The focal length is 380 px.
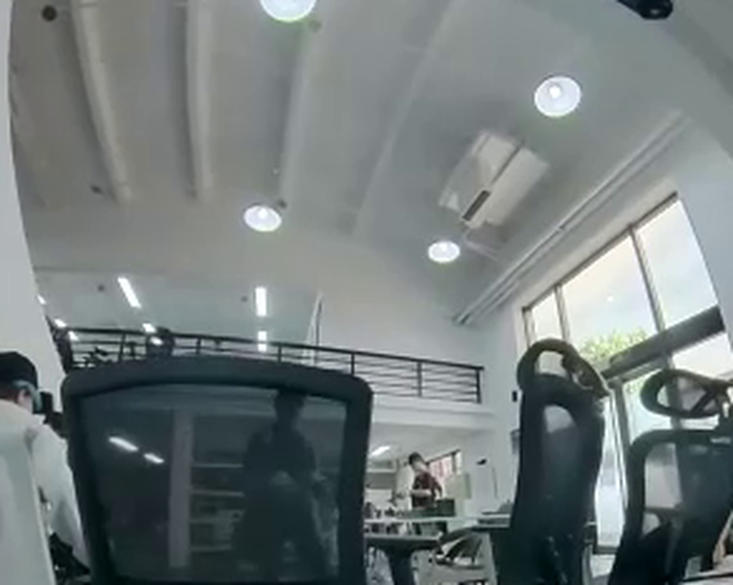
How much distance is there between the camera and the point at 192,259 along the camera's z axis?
20.321 feet

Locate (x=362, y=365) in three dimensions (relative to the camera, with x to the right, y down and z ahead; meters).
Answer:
(-0.073, 1.115, 5.919)

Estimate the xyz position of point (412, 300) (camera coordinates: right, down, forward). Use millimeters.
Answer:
(777, 112, 6556)

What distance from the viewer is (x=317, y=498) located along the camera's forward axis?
0.504m

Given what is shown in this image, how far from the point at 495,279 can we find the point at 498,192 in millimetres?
1386

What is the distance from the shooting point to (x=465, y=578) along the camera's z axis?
4.974 ft

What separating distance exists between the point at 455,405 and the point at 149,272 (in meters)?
5.298

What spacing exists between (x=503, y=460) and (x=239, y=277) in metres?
5.095

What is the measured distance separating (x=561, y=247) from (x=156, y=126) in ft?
19.712

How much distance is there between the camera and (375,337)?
620.7 centimetres

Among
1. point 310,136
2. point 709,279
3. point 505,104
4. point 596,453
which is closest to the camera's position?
point 596,453

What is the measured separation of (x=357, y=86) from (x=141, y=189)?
156.13 inches

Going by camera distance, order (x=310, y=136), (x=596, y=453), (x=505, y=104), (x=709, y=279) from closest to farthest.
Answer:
(x=596, y=453), (x=709, y=279), (x=505, y=104), (x=310, y=136)

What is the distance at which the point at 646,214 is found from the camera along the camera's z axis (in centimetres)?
409.1

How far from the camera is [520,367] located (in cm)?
79.6

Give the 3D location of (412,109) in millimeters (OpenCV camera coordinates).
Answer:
(521, -2346, 4949)

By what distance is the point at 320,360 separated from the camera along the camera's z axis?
5906 mm

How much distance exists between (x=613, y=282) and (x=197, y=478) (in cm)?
531.8

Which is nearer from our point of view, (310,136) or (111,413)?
(111,413)

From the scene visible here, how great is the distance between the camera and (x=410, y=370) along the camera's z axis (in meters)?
6.004

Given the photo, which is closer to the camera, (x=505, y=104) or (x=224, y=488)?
(x=224, y=488)

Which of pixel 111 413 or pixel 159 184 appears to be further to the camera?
pixel 159 184

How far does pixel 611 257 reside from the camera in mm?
4622
